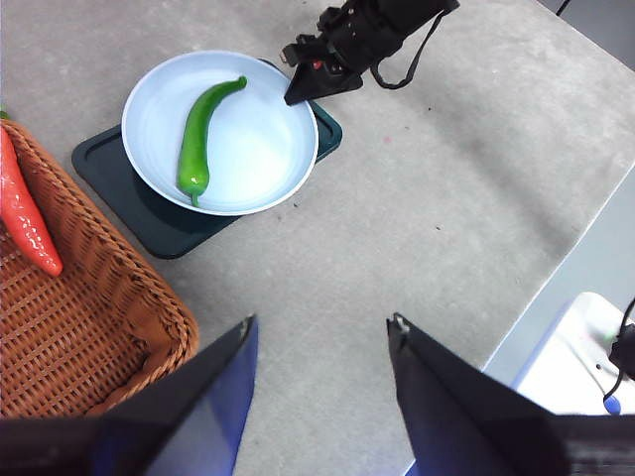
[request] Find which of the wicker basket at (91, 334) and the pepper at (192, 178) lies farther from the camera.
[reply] Of the wicker basket at (91, 334) and the pepper at (192, 178), the one sitting further away is the pepper.
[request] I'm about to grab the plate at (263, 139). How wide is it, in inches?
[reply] The breadth of the plate at (263, 139) is about 7.9 inches.
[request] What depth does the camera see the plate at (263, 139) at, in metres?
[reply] The distance between the lens and the plate at (263, 139) is 0.521 metres.
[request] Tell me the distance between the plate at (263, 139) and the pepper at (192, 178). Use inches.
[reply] The real-world distance between the plate at (263, 139) and the pepper at (192, 178) is approximately 4.4 inches.
